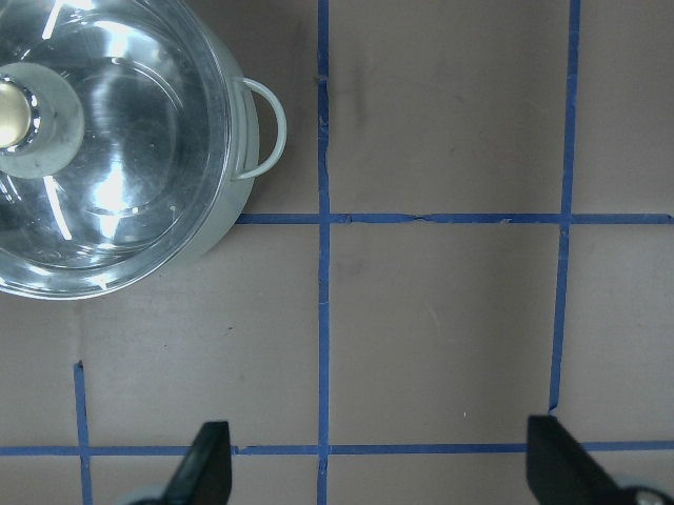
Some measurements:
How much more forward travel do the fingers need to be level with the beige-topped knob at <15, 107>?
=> ~4.9 inches
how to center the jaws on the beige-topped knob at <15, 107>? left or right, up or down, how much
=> left 7.6 inches, then up 5.1 inches
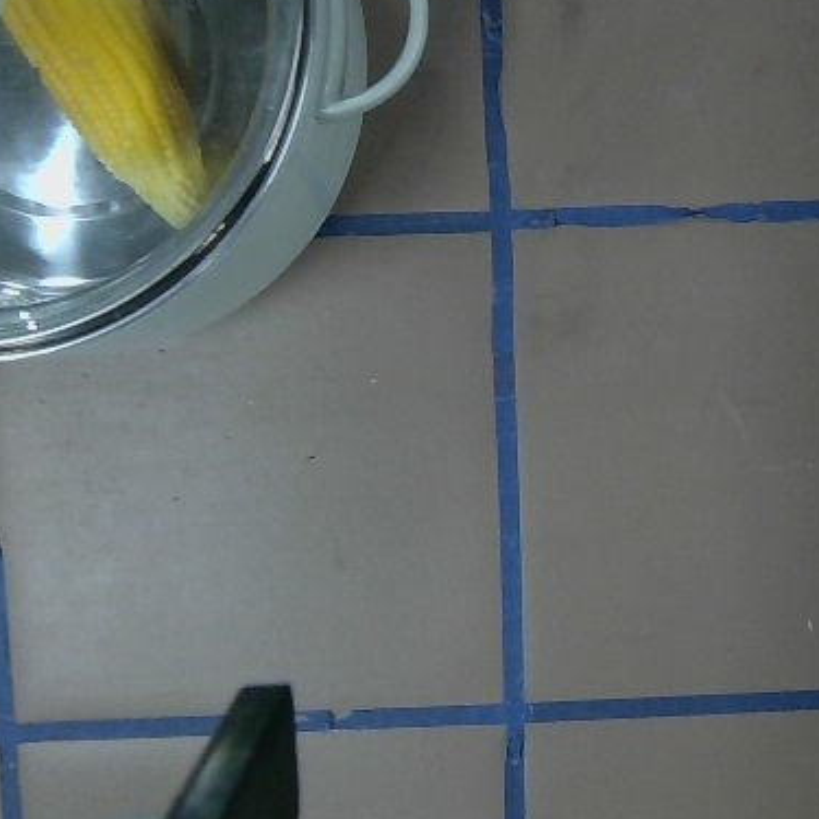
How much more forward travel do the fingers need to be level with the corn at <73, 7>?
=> ~9.1 inches
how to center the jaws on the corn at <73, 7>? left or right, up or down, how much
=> left 7.1 inches, then up 6.3 inches
